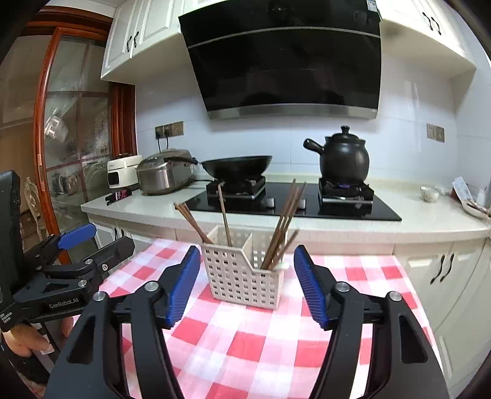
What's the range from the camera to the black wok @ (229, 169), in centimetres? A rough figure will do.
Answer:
Around 71 cm.
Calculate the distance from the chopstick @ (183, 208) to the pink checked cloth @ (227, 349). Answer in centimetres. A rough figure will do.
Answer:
Roughly 25 cm in a straight line.
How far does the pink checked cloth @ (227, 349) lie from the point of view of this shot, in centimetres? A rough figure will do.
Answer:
Roughly 25 cm.
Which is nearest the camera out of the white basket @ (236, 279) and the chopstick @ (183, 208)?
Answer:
The chopstick, I think.
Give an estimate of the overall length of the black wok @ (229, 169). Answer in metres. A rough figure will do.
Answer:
It measures roughly 0.25 m.
